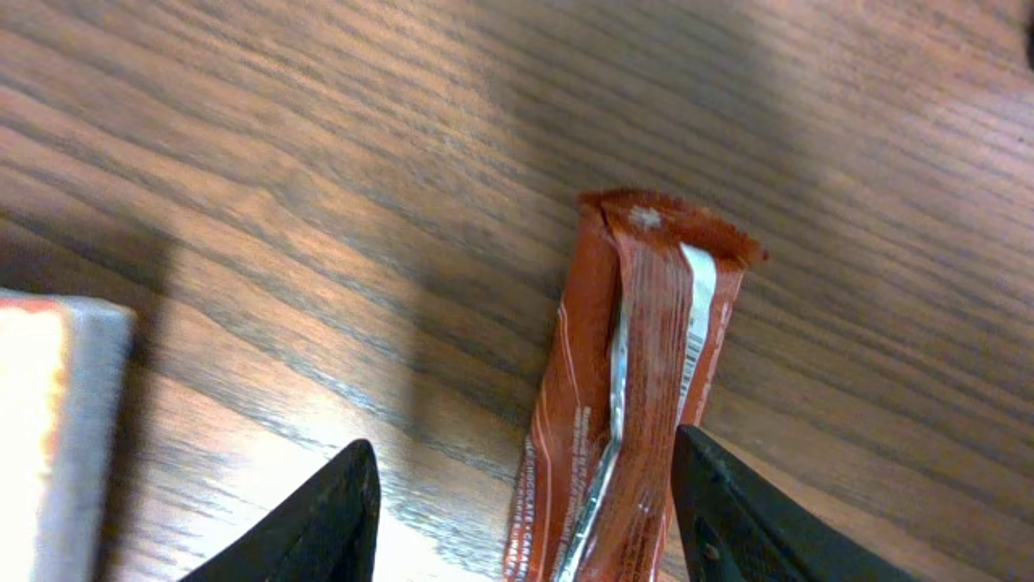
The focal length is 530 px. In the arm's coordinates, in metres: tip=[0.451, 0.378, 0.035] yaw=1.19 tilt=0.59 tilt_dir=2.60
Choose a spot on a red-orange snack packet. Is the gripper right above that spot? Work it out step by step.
Red-orange snack packet: pixel (663, 261)
Where the gripper would land: (495, 450)
Gap right in the picture ~ 0.035 m
Gap up in the picture ~ 0.044 m
Picture right, in the arm's axes = (cos(yaw), sin(yaw)) = (cos(1.19), sin(1.19)) = (0.372, 0.928)
Picture up, in the arm's axes = (-sin(yaw), cos(yaw)) = (-0.928, 0.372)
Move = gap right * picture right + gap up * picture up = 0.035 * (0.372, 0.928) + 0.044 * (-0.928, 0.372) = (-0.028, 0.049) m
New position = tip + move = (0.451, 0.378) + (-0.028, 0.049) = (0.423, 0.427) m
Length of the move = sqrt((-0.028)**2 + 0.049**2) = 0.056 m
Lined up (within 0.02 m)? 0.056 >= 0.02, so no
